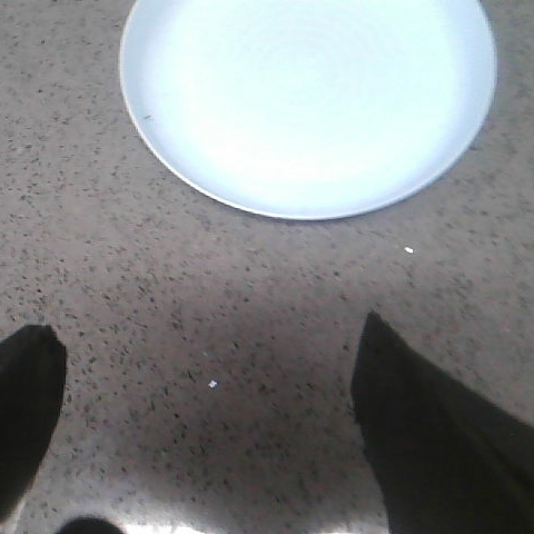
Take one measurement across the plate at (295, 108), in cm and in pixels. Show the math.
Actual span: about 17.2 cm
Opposite edges: (128, 109), (487, 109)
Span in the image = 487 - 128 = 359 px
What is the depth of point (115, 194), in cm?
28.1
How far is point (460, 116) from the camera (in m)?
0.265
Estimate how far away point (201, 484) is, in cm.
22.6
